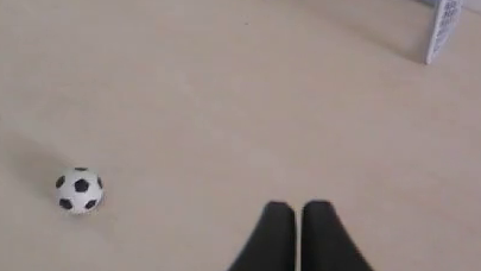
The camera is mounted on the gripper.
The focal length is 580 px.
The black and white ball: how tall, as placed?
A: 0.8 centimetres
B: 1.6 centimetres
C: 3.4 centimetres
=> C
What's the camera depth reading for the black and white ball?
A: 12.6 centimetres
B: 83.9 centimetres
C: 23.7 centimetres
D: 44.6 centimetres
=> D
